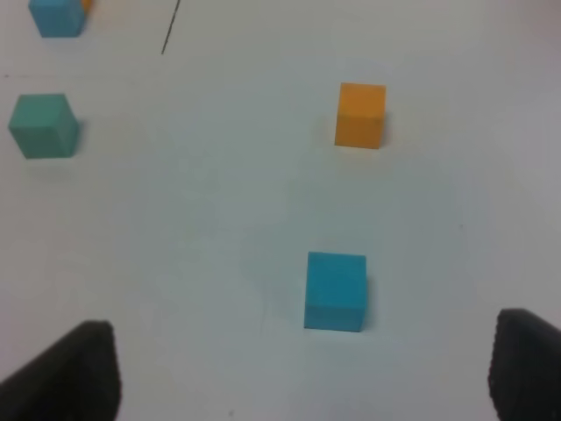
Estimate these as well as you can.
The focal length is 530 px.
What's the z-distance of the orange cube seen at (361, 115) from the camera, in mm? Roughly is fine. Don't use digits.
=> Four hundred sixty-one millimetres
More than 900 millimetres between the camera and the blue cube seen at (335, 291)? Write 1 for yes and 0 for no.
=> 0
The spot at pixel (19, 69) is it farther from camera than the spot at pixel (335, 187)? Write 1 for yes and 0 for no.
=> 1
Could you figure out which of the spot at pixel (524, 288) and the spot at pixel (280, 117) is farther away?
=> The spot at pixel (280, 117)
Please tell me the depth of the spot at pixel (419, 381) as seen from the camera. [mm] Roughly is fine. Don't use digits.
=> Three hundred sixty-one millimetres
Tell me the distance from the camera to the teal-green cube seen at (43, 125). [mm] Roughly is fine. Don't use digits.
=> Four hundred fifty-seven millimetres
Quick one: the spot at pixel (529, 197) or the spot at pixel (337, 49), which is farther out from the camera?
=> The spot at pixel (337, 49)
